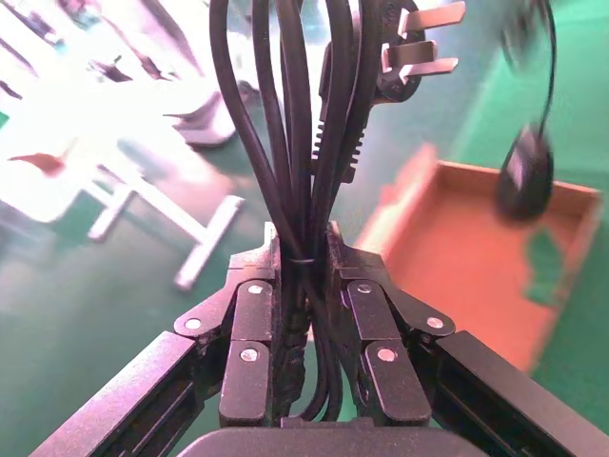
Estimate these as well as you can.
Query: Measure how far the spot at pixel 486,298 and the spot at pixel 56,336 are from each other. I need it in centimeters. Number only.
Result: 225.5
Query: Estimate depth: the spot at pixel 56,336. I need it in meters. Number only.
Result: 2.085
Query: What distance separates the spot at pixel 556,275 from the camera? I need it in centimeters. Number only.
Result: 46.9
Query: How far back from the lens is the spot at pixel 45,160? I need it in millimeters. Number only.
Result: 1462
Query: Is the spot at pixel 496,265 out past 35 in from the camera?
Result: No.
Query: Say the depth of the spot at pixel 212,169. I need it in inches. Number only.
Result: 88.7
